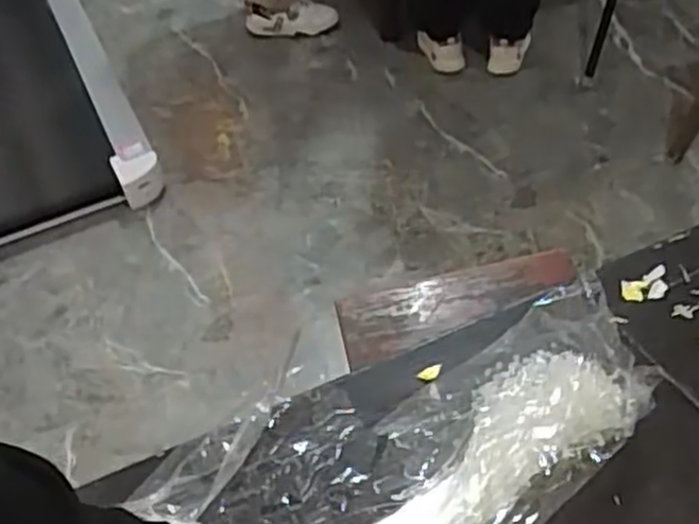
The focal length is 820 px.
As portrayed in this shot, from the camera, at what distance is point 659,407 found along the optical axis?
52.2cm

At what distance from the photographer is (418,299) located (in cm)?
115.5

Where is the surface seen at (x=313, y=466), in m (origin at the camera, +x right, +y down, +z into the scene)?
(-0.023, 0.135, 0.526)

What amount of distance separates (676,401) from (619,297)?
0.116 meters

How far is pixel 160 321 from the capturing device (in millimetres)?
2025

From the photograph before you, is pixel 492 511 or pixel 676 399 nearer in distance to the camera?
pixel 492 511

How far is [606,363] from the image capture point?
53.2 centimetres

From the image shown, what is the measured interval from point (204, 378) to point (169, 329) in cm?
28.3

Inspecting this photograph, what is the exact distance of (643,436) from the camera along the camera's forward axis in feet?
1.670

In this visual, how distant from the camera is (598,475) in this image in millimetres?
495

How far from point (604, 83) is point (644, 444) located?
2.373 m

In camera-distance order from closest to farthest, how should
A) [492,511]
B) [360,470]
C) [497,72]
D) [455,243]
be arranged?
[492,511] < [360,470] < [455,243] < [497,72]

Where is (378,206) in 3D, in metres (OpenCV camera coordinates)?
(0.083, -0.142, 2.230)

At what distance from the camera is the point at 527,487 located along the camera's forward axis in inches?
18.91

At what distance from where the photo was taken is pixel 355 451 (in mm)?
531

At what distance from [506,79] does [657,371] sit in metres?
2.388

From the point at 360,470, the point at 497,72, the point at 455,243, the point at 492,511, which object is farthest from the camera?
the point at 497,72

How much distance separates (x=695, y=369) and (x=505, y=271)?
598mm

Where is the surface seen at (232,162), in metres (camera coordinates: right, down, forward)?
(-0.379, -0.314, 2.758)

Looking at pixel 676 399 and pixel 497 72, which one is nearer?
pixel 676 399

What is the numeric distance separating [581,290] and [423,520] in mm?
188

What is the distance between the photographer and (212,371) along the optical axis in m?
1.769

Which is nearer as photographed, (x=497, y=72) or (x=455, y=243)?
(x=455, y=243)
